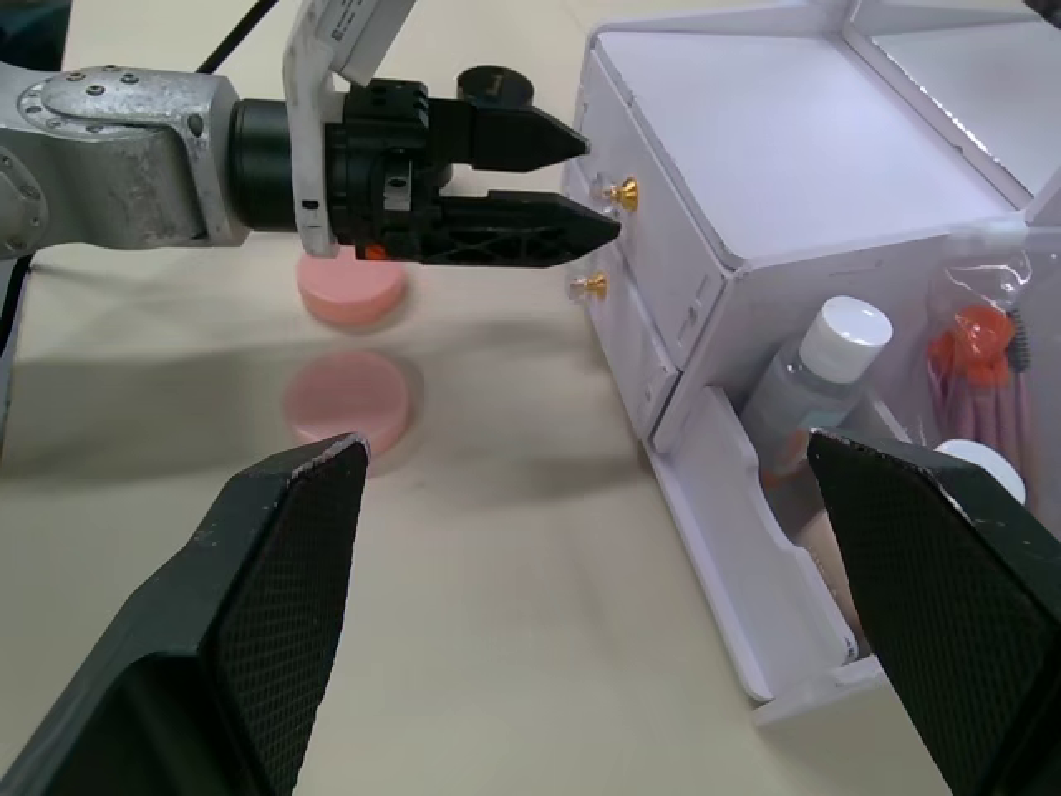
To end up at the drawer near (680, 277), should the white cap near (849, 332) be nudged left or right?
Answer:
left
Is the width of the white cap near (849, 332) smaller than 40 millimeters?
Answer:
yes
